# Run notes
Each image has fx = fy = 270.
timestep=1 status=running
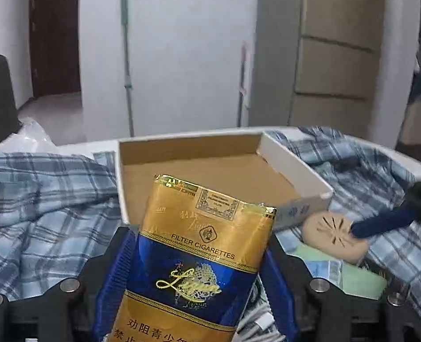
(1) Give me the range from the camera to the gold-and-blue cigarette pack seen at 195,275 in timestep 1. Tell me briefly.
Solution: 102 mm from the camera.
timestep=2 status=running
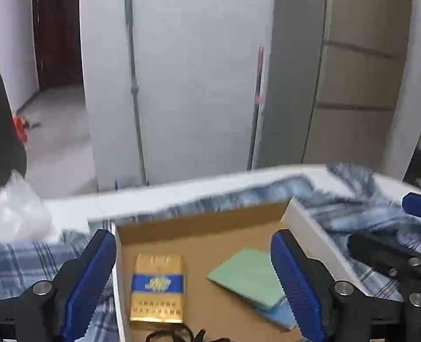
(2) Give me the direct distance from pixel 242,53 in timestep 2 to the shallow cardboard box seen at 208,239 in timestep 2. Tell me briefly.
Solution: Just about 1185 mm.
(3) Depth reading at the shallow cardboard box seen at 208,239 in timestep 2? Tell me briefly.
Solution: I'd estimate 344 mm.
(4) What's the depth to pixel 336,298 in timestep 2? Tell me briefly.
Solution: I'd say 76 mm.
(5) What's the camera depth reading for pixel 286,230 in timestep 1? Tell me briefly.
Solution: 301 mm from the camera.
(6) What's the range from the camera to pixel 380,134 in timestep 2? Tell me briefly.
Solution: About 1162 mm.
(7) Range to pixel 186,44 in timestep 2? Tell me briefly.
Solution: Looks like 1204 mm.
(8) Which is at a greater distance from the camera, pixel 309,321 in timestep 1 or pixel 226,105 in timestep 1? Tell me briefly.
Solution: Pixel 226,105 in timestep 1 lies farther out.
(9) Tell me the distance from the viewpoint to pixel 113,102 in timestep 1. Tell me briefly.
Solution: Its depth is about 1352 mm.
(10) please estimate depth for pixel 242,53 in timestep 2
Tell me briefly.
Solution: 1293 mm.
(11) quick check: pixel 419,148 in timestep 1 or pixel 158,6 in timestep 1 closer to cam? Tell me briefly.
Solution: Looks like pixel 158,6 in timestep 1.
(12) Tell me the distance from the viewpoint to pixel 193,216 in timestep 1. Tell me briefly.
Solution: Depth: 106 mm.
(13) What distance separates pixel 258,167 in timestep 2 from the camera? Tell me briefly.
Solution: It's about 1652 mm away.
